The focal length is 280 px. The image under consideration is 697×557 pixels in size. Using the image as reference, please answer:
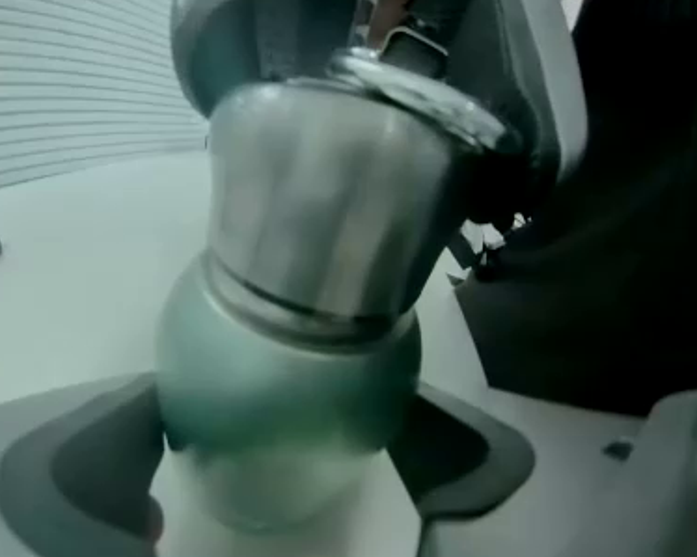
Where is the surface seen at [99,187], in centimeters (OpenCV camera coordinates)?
(-35.4, -12.7, 28.8)

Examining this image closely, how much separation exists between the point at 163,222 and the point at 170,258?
0.259 feet

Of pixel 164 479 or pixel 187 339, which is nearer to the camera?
pixel 187 339

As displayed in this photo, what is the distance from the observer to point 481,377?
216mm

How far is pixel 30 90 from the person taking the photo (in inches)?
7.07

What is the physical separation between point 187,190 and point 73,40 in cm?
33.1

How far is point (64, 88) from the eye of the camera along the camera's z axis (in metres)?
0.232

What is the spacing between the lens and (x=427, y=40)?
108 millimetres

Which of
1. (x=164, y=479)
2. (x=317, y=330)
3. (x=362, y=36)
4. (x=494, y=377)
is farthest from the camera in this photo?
(x=494, y=377)

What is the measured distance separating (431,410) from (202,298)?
3.26 inches

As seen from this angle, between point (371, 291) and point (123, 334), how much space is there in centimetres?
16.1

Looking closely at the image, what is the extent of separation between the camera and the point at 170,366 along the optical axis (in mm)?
73

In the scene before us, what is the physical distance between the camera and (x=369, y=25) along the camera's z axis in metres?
0.110

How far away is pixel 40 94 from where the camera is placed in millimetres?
197

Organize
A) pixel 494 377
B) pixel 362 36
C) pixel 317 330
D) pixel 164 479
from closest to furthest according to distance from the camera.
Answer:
1. pixel 317 330
2. pixel 164 479
3. pixel 362 36
4. pixel 494 377

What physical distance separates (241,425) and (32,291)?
0.651 feet

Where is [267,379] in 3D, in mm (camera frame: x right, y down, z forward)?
(-19, 25, 66)

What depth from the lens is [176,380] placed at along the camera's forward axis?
0.239ft

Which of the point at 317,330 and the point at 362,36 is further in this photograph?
the point at 362,36

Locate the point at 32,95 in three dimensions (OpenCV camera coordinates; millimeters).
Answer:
(-442, -260, 186)

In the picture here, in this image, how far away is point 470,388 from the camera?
0.202m

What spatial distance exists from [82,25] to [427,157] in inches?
22.88

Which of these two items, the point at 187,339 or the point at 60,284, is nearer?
the point at 187,339
